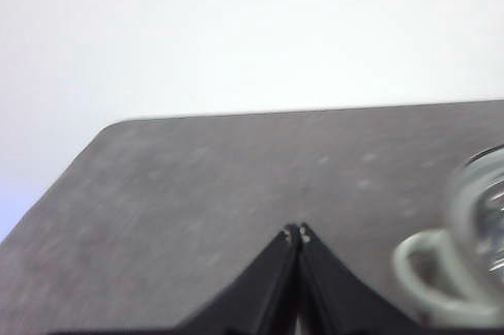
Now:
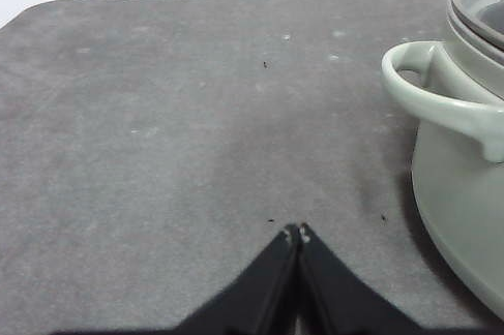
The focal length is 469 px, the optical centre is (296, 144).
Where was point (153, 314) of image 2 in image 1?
out of view
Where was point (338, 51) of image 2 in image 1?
[368, 176]
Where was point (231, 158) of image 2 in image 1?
hidden
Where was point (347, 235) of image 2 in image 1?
out of view
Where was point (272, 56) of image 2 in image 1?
[311, 181]
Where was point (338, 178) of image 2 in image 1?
hidden
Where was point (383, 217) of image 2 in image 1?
out of view
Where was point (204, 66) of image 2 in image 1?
[253, 192]
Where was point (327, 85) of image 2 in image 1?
[358, 213]
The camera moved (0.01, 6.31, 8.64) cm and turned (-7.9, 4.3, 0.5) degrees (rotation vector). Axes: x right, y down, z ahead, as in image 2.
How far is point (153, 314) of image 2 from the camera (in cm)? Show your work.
In image 1: out of view, so can't triangulate
Depth by eye ≈ 24.9 cm
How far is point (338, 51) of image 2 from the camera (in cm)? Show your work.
In image 1: (368, 176)
Lens distortion: small
Without the rotation = (368, 176) rotated by (7.9, -4.3, -0.5) degrees = (332, 111)
Shift in y = 111 - 51 = 60 px
Pixels from centre = 111 - 144 = -33 px
Depth = (focal length × move down - pixels from centre × move ahead) / shift = (469 × 6.31 - (-33) × 8.64) / 60 = (2959.39 - (-285.12)) / 60 = 3244.51 / 60 = 54.1 cm
